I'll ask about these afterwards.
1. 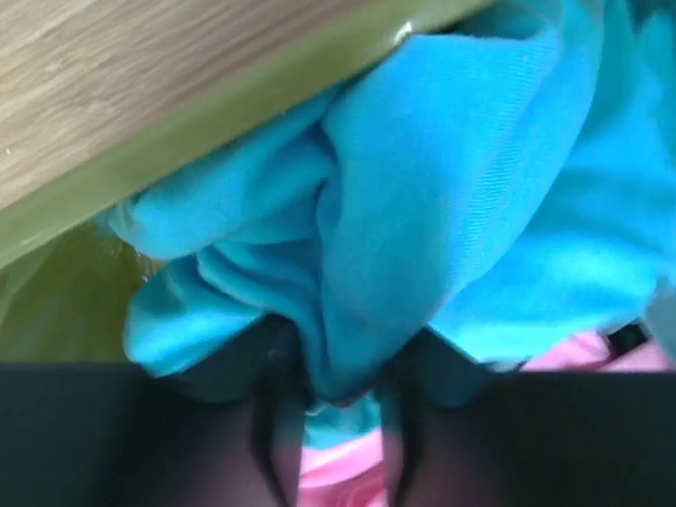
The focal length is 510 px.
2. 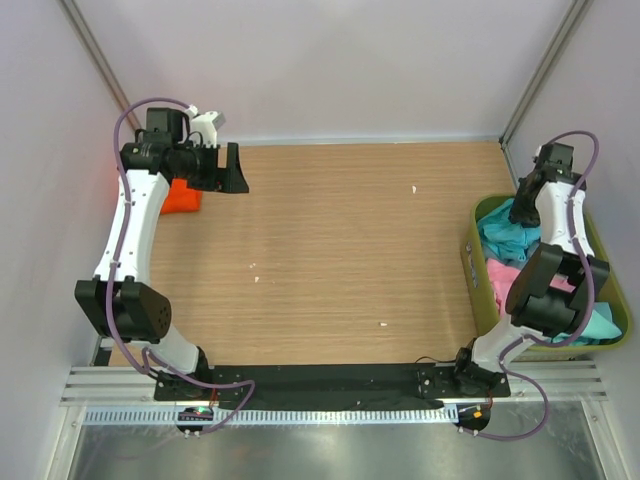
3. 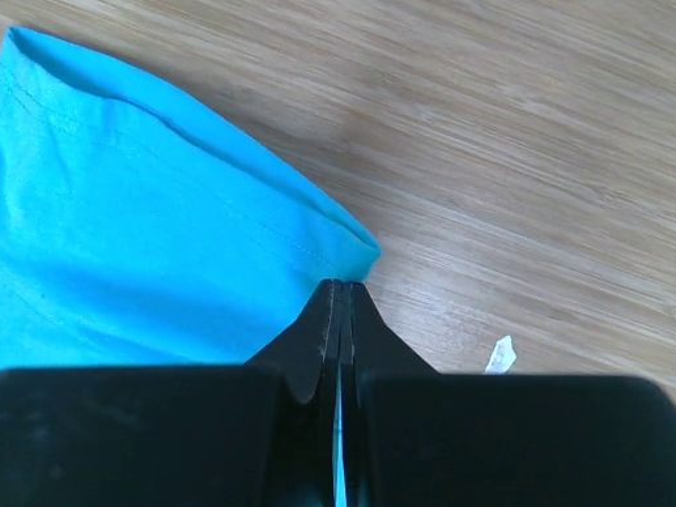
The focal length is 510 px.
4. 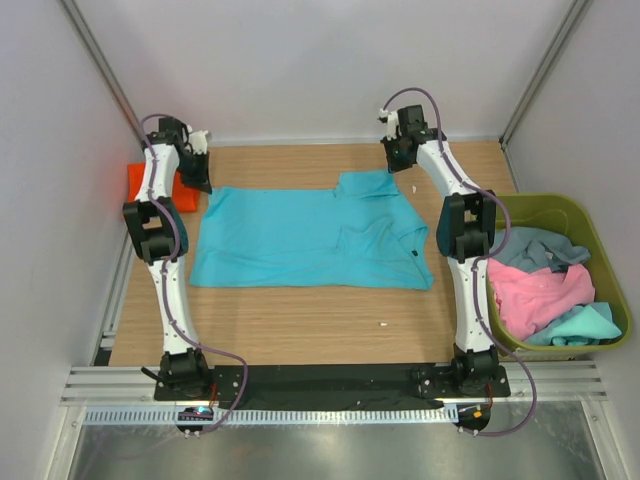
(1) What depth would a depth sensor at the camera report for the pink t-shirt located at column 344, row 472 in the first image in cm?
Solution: 25.2
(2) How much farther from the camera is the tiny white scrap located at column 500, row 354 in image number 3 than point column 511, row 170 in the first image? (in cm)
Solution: 11.6
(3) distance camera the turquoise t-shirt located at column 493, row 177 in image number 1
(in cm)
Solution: 9.8
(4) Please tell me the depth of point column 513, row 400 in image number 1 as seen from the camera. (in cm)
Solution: 3.4
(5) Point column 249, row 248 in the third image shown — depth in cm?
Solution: 20.3
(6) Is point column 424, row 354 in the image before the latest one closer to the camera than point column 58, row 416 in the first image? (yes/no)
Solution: no
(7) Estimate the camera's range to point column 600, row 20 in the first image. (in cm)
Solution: 11.8
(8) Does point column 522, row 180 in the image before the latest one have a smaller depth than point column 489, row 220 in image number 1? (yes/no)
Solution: no
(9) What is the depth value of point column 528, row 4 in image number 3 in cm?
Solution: 18.0
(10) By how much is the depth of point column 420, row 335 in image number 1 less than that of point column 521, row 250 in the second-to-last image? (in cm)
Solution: 10.4
